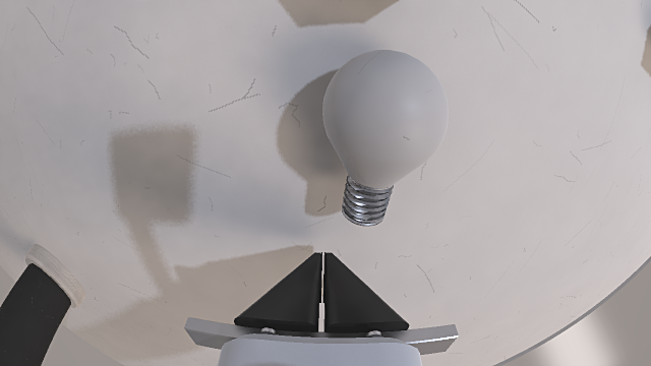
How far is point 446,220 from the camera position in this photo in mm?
128

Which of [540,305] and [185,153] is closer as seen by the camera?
[185,153]

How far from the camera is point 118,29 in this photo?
0.255 feet

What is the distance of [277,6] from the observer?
0.079m

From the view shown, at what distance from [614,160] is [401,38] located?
16.9 centimetres

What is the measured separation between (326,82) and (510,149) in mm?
89

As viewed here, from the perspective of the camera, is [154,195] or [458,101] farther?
[154,195]

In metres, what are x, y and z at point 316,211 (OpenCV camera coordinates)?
(-0.004, 0.014, 0.126)

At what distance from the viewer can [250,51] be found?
0.087 meters

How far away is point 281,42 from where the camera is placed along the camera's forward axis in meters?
0.086

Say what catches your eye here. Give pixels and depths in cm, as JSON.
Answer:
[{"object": "bulb", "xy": [382, 126], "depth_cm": 6.3}]

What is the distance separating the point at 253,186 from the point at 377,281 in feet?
0.307

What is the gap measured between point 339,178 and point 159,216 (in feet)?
0.337

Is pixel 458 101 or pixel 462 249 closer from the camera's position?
pixel 458 101

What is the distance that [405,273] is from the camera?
0.495ft

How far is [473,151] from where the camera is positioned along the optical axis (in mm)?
107

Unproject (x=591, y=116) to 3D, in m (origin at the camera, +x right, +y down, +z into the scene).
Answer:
(0.143, -0.036, 0.091)

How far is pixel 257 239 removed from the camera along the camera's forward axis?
137 mm
